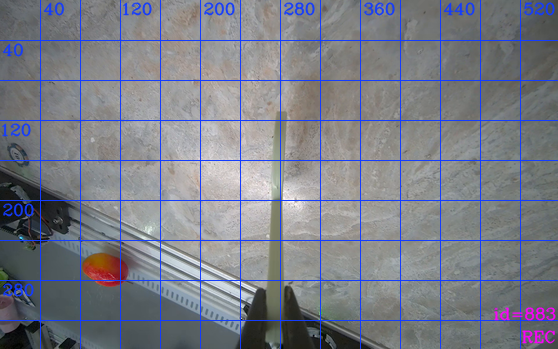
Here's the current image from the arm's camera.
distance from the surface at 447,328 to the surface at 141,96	53cm
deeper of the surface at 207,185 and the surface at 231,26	The surface at 207,185
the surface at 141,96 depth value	26cm
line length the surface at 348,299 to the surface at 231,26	37cm
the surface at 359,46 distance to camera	19cm
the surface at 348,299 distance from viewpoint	30cm
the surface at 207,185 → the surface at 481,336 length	44cm
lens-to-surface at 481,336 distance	27cm
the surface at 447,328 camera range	28cm
